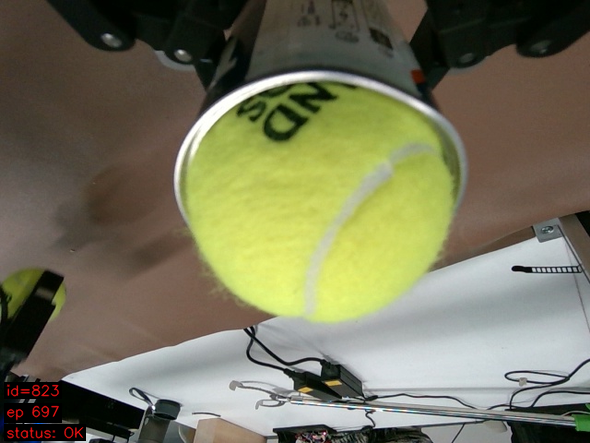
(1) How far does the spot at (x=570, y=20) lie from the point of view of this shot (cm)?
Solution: That's 9.1 centimetres.
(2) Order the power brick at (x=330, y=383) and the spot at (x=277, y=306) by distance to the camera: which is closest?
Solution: Looks like the spot at (x=277, y=306).
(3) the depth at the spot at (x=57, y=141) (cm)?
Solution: Around 35.0 centimetres.
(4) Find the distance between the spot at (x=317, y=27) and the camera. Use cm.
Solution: I'd say 9.1 centimetres.
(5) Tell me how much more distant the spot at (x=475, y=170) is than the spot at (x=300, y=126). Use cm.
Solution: The spot at (x=475, y=170) is 24.9 centimetres farther back.
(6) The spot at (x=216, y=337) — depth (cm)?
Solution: 65.8 centimetres.
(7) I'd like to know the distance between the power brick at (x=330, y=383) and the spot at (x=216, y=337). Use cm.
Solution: Approximately 24.6 centimetres.
